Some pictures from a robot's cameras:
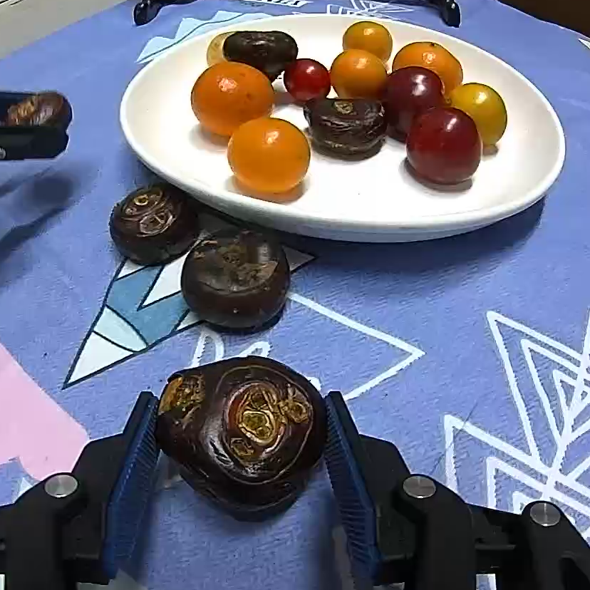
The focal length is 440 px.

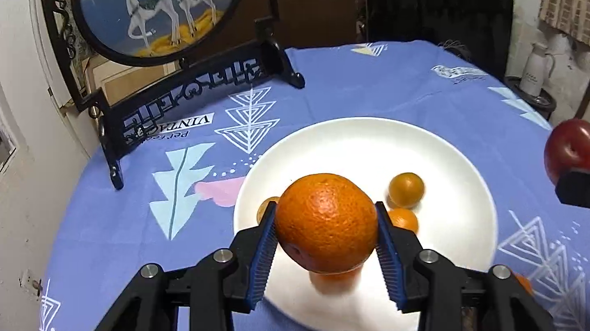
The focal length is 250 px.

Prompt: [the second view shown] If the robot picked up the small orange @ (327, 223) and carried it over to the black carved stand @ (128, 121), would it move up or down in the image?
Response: up

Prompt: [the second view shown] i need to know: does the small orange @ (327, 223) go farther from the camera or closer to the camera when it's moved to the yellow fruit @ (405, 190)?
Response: farther

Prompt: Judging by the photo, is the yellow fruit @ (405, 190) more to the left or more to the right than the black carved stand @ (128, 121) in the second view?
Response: right

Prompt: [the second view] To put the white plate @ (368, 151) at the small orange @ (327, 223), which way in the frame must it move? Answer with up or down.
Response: down

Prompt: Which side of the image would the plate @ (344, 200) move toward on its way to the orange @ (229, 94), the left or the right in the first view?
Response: left

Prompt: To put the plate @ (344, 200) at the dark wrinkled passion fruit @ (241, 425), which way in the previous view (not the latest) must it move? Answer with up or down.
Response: down

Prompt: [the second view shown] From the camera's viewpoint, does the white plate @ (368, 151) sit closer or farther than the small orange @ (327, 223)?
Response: farther

